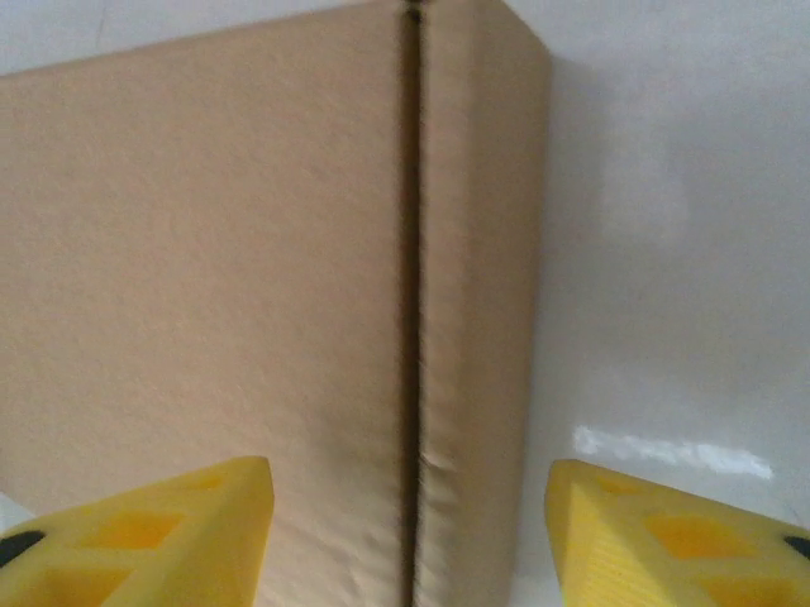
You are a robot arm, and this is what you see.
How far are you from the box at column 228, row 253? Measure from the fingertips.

7.2 cm

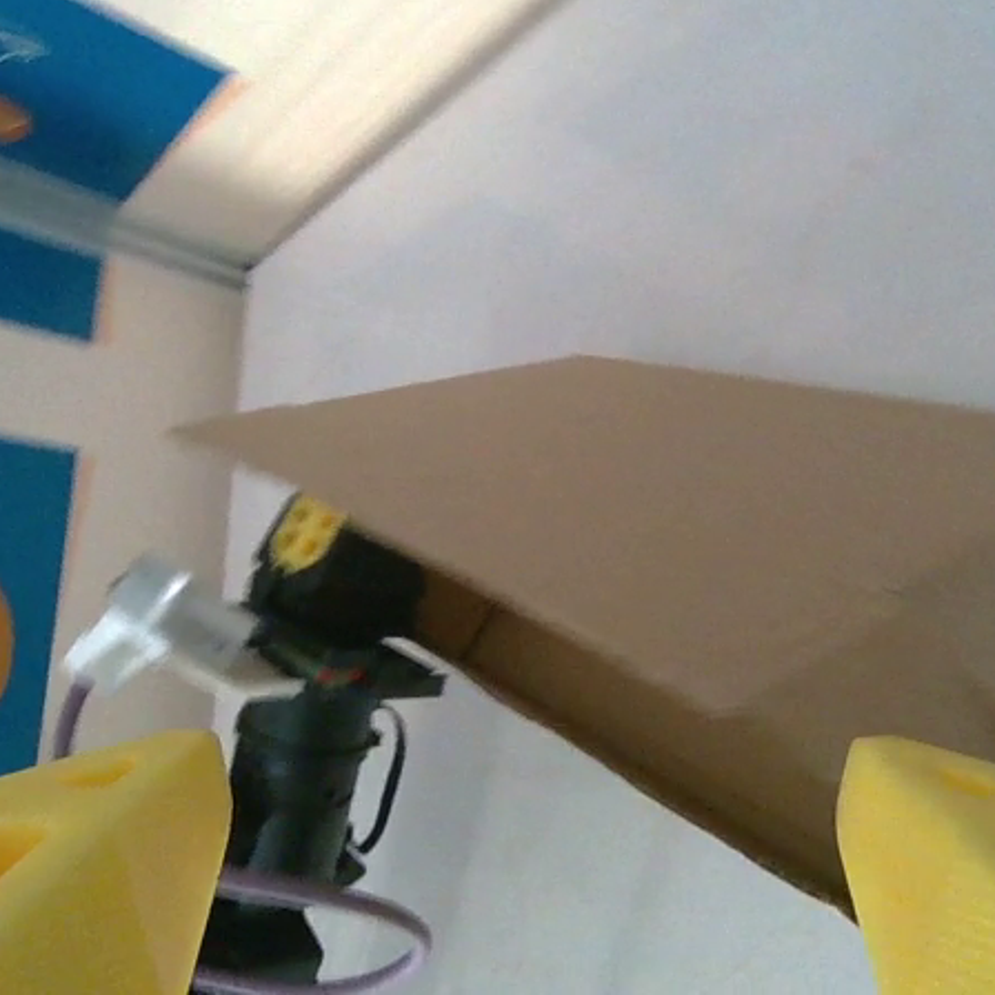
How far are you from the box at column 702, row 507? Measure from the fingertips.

12.8 cm

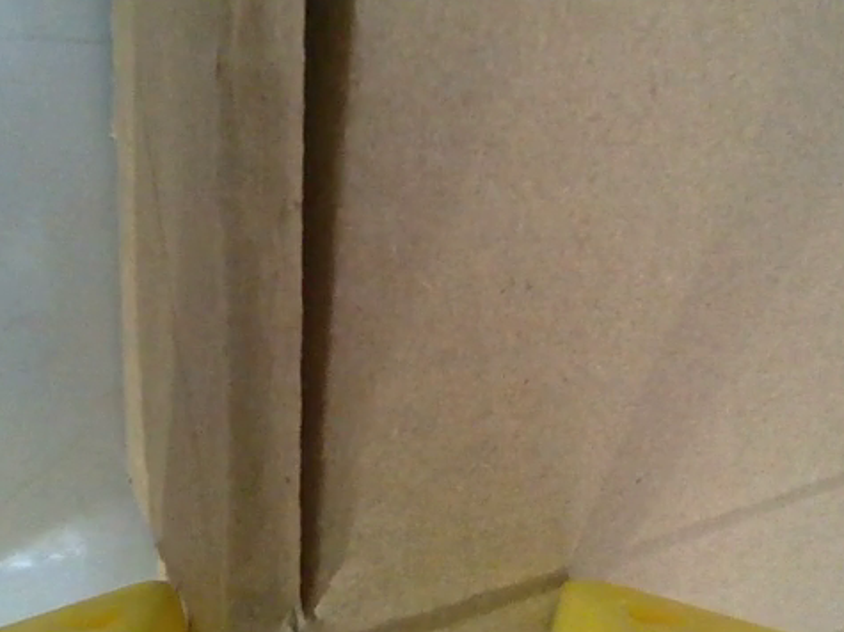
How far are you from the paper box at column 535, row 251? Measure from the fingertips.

5.2 cm

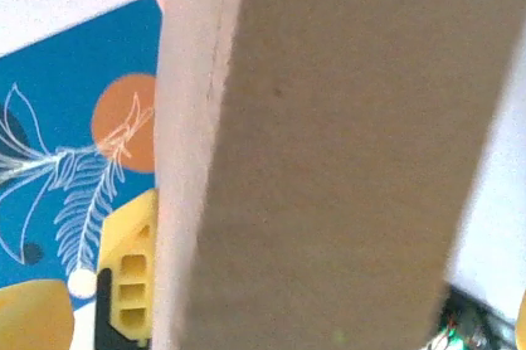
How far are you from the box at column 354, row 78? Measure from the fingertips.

4.4 cm

